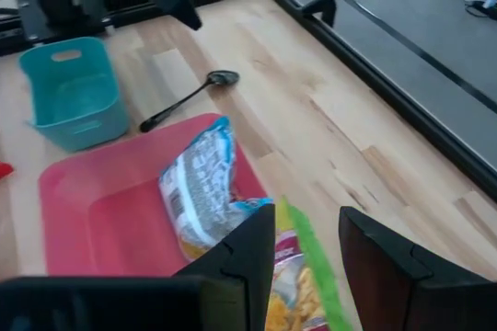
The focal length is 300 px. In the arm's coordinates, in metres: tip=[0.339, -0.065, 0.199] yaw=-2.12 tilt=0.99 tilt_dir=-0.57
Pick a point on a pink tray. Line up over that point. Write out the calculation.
Pink tray: at (109, 234)
Spot straight below the gripper: (289, 294)
Error right in the picture ≈ -0.185 m
Error up in the picture ≈ 0.079 m
Picture right, in the arm's axes = (cos(yaw), sin(yaw)) = (cos(-2.12), sin(-2.12)) = (-0.522, -0.853)
Picture up, in the arm's axes = (-sin(yaw), cos(yaw)) = (0.853, -0.522)
Move = error right · picture right + error up · picture up = -0.185 · (-0.522, -0.853) + 0.079 · (0.853, -0.522) = (0.164, 0.117) m
Target = tip + move = (0.339, -0.065) + (0.164, 0.117) = (0.503, 0.052) m
Distance to move = √(0.164² + 0.117²) = 0.201 m
Lined up before the move (within 0.02 m)? 0.201 ≥ 0.02, so no
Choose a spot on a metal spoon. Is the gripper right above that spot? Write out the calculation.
Metal spoon: at (220, 77)
Spot straight below the gripper: (289, 294)
Error right in the picture ≈ -0.095 m
Error up in the picture ≈ 0.330 m
Picture right, in the arm's axes = (cos(yaw), sin(yaw)) = (cos(-2.12), sin(-2.12)) = (-0.522, -0.853)
Picture up, in the arm's axes = (-sin(yaw), cos(yaw)) = (0.853, -0.522)
Move = error right · picture right + error up · picture up = -0.095 · (-0.522, -0.853) + 0.330 · (0.853, -0.522) = (0.331, -0.091) m
Target = tip + move = (0.339, -0.065) + (0.331, -0.091) = (0.670, -0.156) m
Distance to move = √(0.331² + (-0.091)²) = 0.343 m
Lined up (within 0.02 m)? 0.343 ≥ 0.02, so no
